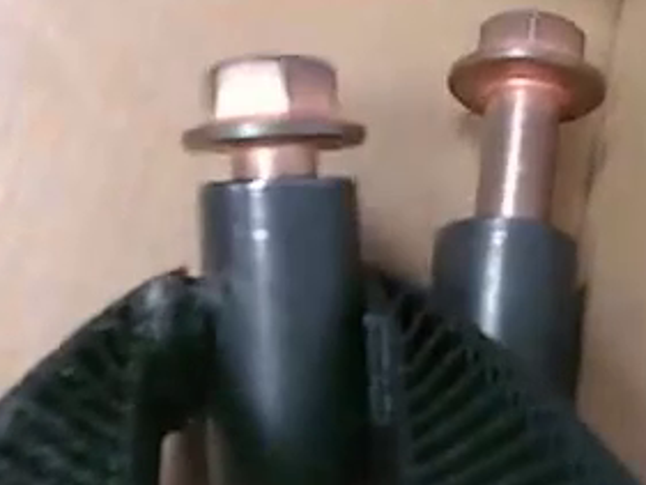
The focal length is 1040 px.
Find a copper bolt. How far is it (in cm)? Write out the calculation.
Pixel: (525, 79)
Edge pixels: (476, 195), (556, 17)
Apparent size = sqrt((556 - 476)**2 + (195 - 17)**2) = 195 px
Physical size ~ 2.6 cm
Distance = focal length * physical size / apparent size = 1040 * 2.6 / 195 = 13.9 cm
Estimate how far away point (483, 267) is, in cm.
12.3
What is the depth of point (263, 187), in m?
0.117
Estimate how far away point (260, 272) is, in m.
0.117
